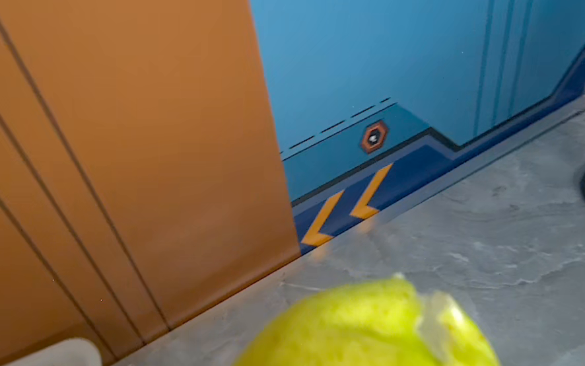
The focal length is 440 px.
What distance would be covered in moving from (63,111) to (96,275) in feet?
0.611

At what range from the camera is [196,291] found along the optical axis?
1.867 ft

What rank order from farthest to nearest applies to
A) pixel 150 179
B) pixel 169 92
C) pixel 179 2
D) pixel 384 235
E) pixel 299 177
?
pixel 384 235 > pixel 299 177 > pixel 150 179 > pixel 169 92 > pixel 179 2

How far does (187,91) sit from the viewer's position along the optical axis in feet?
1.405

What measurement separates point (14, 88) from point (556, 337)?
0.567 meters

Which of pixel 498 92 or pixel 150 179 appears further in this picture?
pixel 498 92

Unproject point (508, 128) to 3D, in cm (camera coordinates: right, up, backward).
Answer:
(34.8, 8.2, -74.0)

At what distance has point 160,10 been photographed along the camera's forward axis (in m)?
0.378

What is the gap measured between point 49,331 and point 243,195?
0.858 feet

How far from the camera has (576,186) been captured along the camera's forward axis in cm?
62.8

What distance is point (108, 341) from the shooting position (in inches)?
21.11

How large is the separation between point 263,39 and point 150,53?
0.113 m

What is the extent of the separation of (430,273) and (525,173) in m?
0.223

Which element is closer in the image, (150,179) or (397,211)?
(150,179)

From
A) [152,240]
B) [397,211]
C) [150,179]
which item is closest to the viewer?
[150,179]

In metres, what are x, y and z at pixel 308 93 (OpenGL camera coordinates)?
(0.016, 0.095, -0.506)

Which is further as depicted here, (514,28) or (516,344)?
(514,28)

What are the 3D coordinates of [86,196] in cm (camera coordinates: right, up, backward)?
(-20.4, -1.3, -42.7)

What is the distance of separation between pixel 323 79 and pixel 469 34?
22.2 cm

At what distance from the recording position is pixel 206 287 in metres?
0.574

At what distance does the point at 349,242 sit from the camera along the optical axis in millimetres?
616

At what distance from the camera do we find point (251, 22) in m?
0.428

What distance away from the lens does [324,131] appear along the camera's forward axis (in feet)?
1.794
